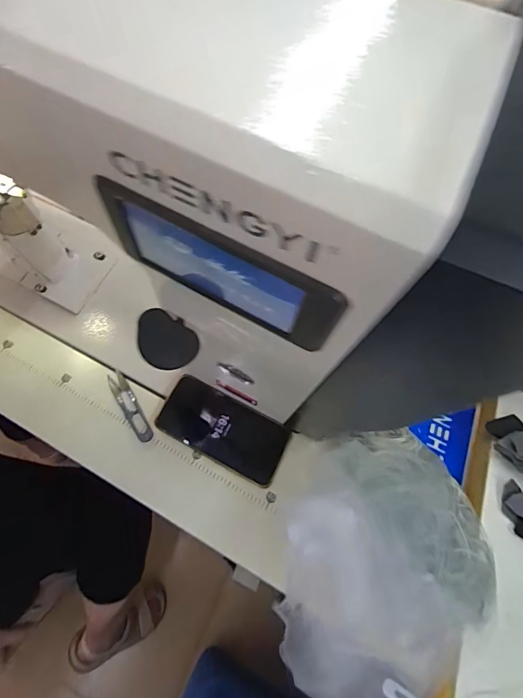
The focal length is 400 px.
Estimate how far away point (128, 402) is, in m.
0.506
